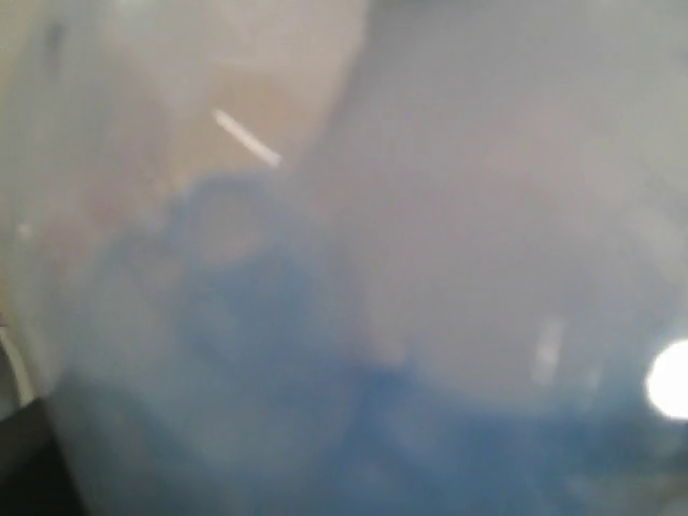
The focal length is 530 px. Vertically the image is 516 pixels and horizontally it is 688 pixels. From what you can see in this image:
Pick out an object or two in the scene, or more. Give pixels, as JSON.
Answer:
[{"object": "blue bottle", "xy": [431, 268]}]

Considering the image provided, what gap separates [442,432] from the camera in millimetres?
179
